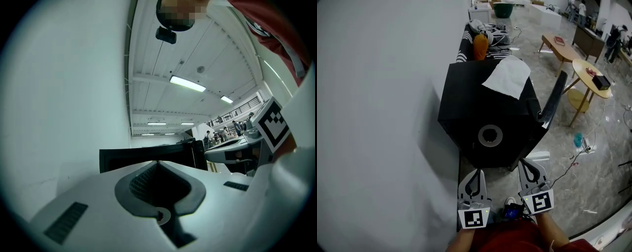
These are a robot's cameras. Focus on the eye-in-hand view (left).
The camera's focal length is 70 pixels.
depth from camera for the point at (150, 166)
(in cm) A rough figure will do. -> 9
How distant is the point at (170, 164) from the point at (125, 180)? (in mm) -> 59
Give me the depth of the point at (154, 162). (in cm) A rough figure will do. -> 10
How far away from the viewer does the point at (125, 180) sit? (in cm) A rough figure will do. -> 6
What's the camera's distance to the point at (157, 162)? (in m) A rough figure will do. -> 0.10
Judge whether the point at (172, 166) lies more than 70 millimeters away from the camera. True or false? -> True.
